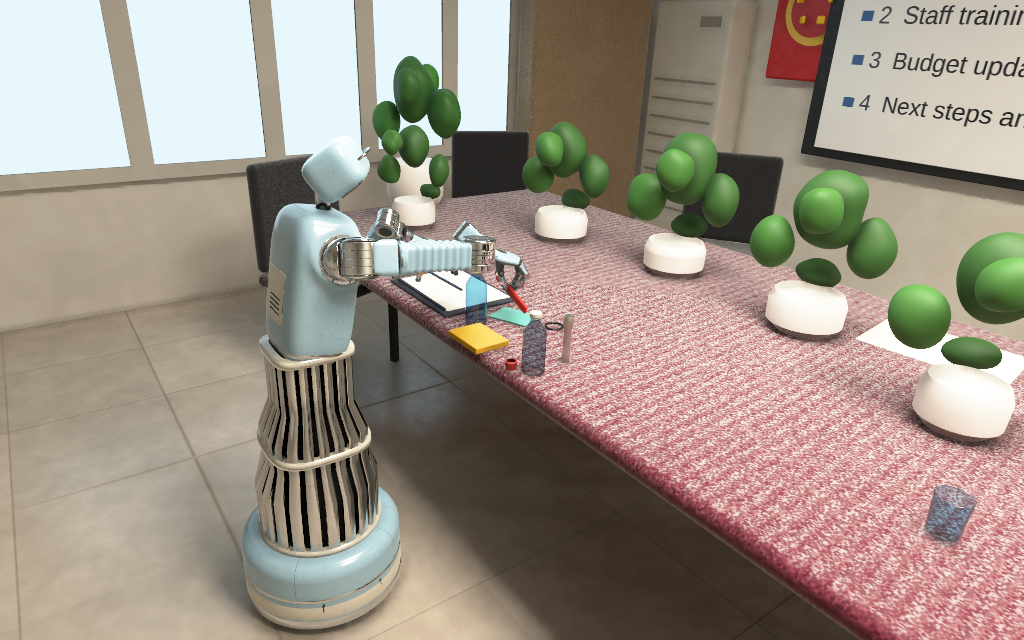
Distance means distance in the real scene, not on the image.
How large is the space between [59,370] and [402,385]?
5.614 ft

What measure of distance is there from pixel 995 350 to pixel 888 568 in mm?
791

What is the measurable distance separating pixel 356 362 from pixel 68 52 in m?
2.16

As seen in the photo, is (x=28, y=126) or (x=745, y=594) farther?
(x=28, y=126)

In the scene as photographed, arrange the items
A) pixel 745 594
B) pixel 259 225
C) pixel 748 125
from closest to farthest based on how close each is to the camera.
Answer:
pixel 745 594 → pixel 259 225 → pixel 748 125

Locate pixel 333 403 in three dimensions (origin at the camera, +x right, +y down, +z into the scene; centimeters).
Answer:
(-48.6, 22.7, 180.7)

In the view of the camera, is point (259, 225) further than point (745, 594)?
Yes

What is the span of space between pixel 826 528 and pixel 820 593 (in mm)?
174

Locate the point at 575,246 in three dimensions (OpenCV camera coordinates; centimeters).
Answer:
(28.7, -33.2, 299.7)

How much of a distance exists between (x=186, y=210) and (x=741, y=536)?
3807 mm

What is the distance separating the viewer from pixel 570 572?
2185mm

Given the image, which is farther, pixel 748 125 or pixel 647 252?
pixel 748 125

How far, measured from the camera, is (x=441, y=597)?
81.43 inches

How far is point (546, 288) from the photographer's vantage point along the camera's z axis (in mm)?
2485

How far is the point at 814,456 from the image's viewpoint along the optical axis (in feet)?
5.03

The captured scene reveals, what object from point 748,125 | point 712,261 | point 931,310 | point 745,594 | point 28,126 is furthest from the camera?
point 748,125

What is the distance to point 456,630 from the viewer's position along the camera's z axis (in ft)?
6.42

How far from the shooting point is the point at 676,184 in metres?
2.42

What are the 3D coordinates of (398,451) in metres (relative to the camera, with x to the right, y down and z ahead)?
(-0.475, 0.550, 2.776)

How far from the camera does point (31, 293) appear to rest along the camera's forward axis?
3699mm

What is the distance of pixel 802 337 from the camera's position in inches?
84.55

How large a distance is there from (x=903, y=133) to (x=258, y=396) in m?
3.94

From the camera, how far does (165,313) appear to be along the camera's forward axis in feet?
13.11
